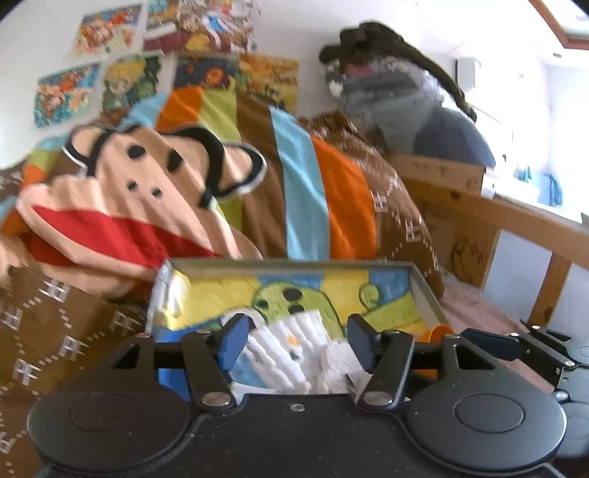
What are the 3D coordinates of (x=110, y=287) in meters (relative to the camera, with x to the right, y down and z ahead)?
(-0.235, 0.047, 0.285)

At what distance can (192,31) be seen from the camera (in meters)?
0.823

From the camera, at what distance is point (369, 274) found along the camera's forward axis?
391 millimetres

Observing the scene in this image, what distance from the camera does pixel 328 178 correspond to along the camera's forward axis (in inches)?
16.49

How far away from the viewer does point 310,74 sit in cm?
105.4

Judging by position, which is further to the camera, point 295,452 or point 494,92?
point 494,92

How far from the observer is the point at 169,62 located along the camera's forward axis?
0.854 meters

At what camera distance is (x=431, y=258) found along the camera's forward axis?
1.352ft

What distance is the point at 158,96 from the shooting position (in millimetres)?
527

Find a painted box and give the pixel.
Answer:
(423, 291)

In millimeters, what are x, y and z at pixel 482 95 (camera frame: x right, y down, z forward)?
(1189, -996, 1249)

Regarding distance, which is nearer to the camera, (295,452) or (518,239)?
(295,452)

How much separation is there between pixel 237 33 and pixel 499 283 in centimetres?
129.4

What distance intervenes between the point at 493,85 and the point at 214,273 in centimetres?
203.8

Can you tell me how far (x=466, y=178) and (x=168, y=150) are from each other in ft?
2.168

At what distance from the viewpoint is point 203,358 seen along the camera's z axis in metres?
0.076

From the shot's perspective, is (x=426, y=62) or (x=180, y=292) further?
(x=426, y=62)

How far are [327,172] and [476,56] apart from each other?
77.01 inches

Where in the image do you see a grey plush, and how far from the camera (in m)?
(405, 99), 0.796 m

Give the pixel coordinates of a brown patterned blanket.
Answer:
[55,331]
